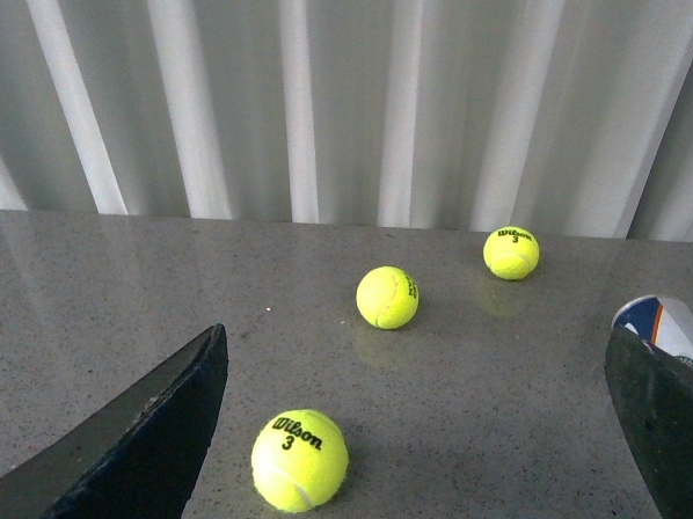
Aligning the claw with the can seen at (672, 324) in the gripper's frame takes 9 inches to the right and 7 inches down.
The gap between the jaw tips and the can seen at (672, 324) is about 14 inches.
